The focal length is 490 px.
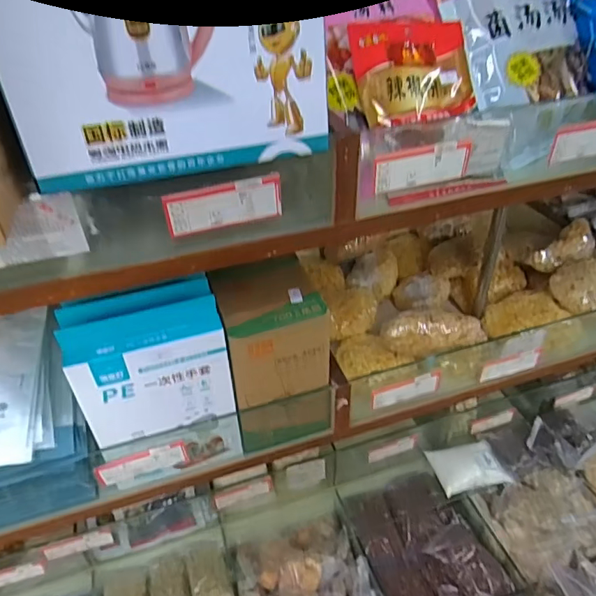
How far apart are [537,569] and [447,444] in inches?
8.82

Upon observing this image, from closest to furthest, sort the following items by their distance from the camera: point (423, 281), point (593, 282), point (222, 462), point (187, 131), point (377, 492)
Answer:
point (187, 131) → point (222, 462) → point (593, 282) → point (423, 281) → point (377, 492)

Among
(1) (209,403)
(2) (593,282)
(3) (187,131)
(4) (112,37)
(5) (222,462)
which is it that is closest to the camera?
(4) (112,37)

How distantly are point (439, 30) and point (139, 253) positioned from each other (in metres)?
0.370

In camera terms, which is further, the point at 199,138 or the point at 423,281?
the point at 423,281

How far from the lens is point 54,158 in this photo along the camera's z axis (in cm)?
29.7

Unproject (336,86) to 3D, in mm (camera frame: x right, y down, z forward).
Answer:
(37, -207, 482)

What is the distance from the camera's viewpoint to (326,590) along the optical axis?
2.461 feet

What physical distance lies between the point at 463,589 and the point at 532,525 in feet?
0.533

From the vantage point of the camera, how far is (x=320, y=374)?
21.38 inches

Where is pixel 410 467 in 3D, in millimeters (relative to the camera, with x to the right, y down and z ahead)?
(203, 306, 884)

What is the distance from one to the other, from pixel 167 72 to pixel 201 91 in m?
0.022

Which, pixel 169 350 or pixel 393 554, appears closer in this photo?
pixel 169 350

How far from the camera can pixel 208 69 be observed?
298 mm

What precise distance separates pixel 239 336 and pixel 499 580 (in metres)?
0.600

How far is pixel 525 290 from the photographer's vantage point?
28.67 inches

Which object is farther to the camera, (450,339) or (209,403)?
(450,339)

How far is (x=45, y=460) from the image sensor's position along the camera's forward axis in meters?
0.459

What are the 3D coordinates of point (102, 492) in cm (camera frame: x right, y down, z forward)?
(-21.4, 21.4, 54.1)

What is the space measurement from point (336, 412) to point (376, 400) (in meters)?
0.057

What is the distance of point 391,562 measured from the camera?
0.788 meters

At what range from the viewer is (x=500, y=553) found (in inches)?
30.06

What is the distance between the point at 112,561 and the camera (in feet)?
2.481
